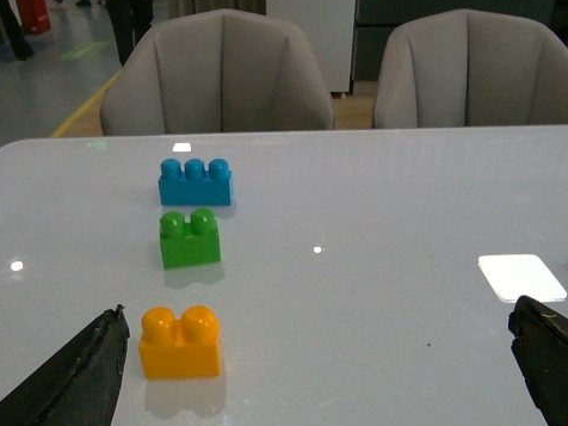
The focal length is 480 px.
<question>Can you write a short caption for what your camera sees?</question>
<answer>Three colourful toy bricks stand on a glossy table with upholstered chairs behind it.</answer>
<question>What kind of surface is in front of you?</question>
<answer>A glossy white tabletop</answer>
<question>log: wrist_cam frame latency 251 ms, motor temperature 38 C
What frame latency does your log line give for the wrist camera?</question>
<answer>The log gives a wrist camera frame latency of 251 ms.</answer>
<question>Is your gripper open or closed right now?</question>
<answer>Open</answer>
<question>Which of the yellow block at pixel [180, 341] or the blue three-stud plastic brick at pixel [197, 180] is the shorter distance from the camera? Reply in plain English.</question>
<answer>The nearer one is the yellow block.</answer>
